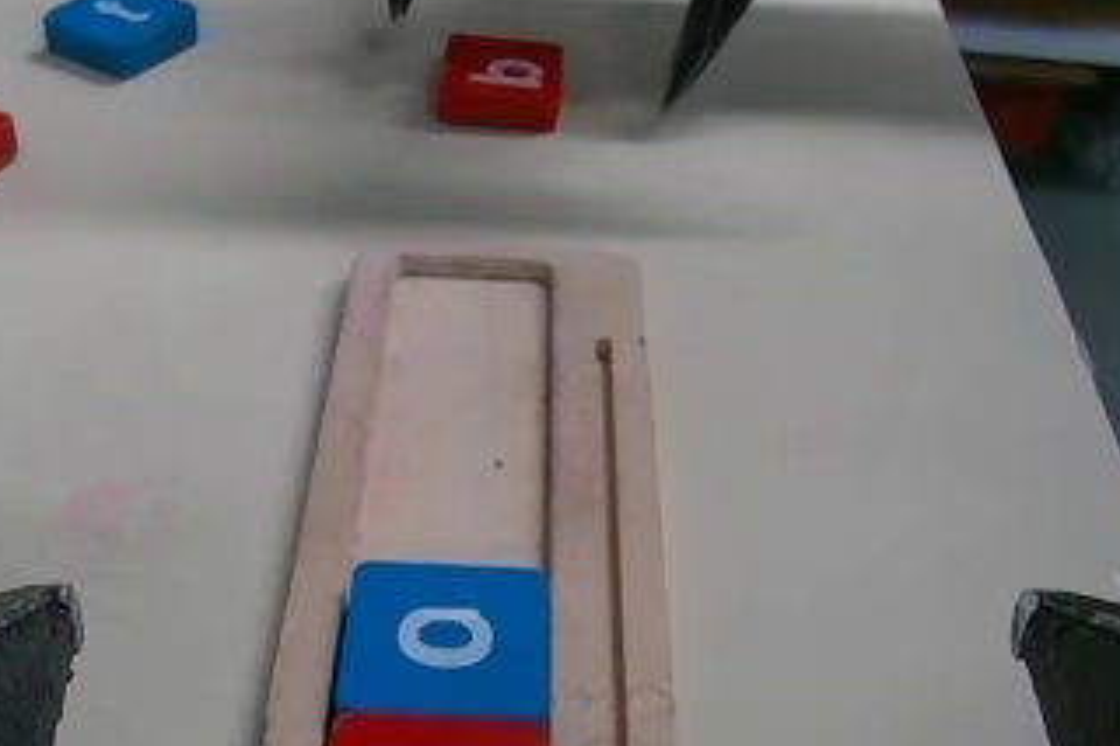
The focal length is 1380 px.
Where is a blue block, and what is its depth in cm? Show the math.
Location: (442, 639)
Opposite edges: (343, 636), (546, 644)
Size in the image = √((546 - 343)² + (644 - 636)²) = 203 px
Real size ≈ 3.4 cm
Distance from the camera = focal length × real size / size in the image = 1380 × 3.4 / 203 = 23.1 cm
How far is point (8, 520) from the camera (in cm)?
26.3
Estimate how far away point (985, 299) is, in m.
0.33
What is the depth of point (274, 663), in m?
0.24
